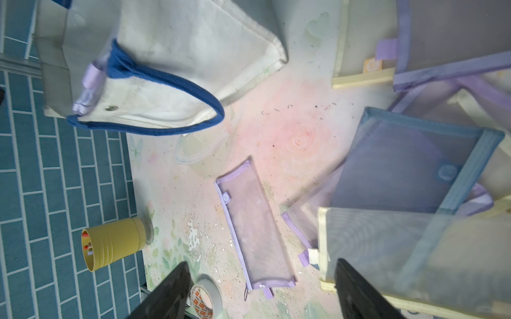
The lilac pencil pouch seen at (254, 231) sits 28.4cm from the gripper's fingertips.
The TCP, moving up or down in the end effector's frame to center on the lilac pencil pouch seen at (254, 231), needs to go 19.1cm down.
